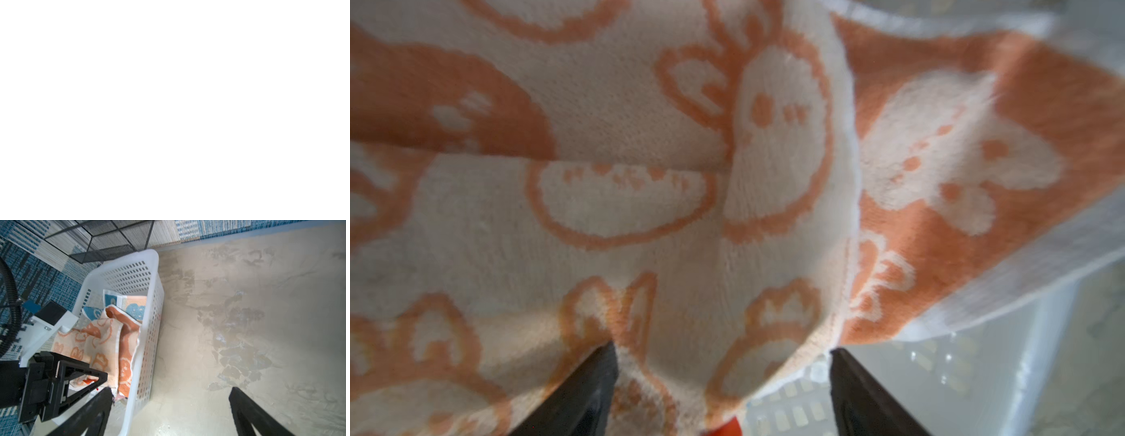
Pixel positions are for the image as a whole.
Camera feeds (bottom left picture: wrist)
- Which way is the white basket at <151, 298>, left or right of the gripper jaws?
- Left.
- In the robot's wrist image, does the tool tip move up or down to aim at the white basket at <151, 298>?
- Up.
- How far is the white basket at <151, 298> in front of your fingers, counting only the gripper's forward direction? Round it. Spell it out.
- Seven inches.
